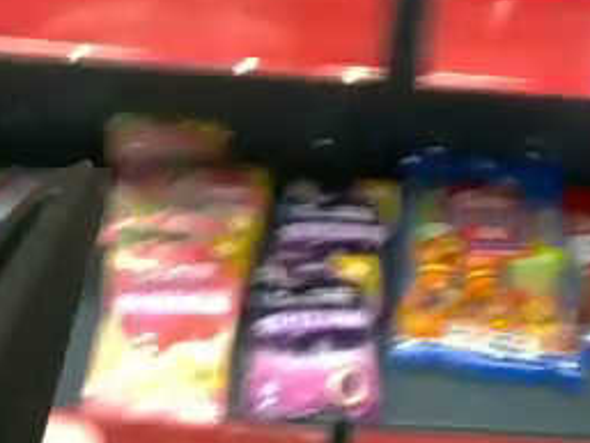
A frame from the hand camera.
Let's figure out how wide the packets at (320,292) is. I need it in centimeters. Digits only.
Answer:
12
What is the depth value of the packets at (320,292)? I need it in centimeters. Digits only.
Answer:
66
